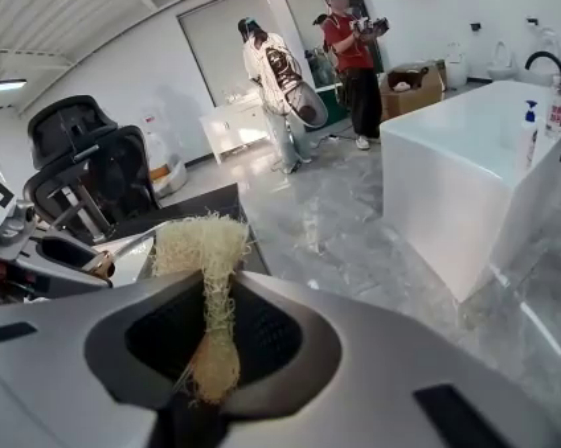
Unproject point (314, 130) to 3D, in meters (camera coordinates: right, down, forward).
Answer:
(0.540, -1.321, 2.734)

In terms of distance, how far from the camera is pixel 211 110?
2737 millimetres

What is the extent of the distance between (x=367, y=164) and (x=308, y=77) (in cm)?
211.3

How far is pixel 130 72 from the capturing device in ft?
6.38

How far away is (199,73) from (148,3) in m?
1.33

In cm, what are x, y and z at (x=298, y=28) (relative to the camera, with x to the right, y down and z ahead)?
(51.1, -304.4, 231.3)

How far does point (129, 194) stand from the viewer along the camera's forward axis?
0.66m

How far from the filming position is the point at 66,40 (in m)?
0.96

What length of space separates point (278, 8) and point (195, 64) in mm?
1660

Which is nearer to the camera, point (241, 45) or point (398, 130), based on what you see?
point (398, 130)

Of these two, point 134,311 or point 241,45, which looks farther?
point 241,45

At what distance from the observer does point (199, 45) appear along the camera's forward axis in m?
2.12

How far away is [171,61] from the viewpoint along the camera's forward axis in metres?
2.09

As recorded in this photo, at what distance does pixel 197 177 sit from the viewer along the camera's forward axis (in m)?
2.60

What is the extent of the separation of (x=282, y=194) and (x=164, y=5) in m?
3.27

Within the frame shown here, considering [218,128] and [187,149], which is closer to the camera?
[218,128]

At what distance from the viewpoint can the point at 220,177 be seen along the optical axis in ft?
7.83

